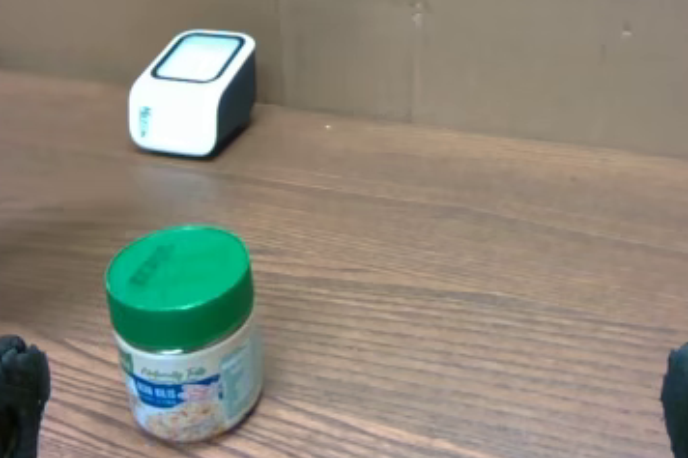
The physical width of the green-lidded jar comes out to 0.06 m.
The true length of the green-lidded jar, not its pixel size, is 0.10 m.
